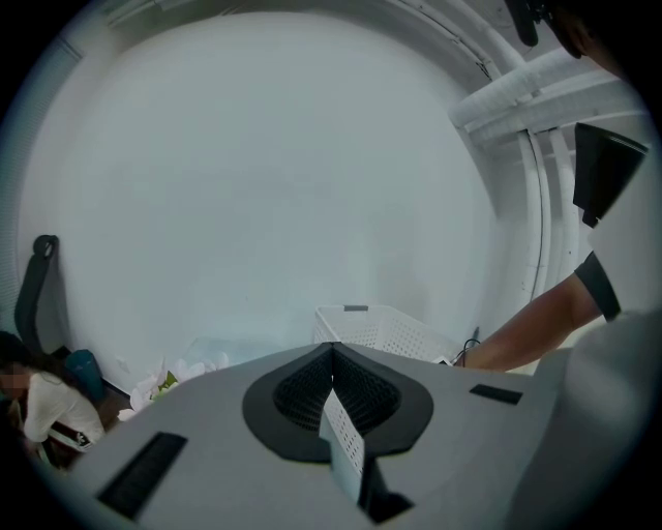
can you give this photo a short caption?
wrist camera view of a white room with a basket and people nearby
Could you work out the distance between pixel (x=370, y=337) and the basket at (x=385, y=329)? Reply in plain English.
From pixel (x=370, y=337) to the basket at (x=385, y=329) it is 5.5 cm.
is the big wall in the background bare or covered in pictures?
bare
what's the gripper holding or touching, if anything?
there's a thin white piece with small holes between its dark jaws, but it's hard to tell if it's an object or part of the gripper.
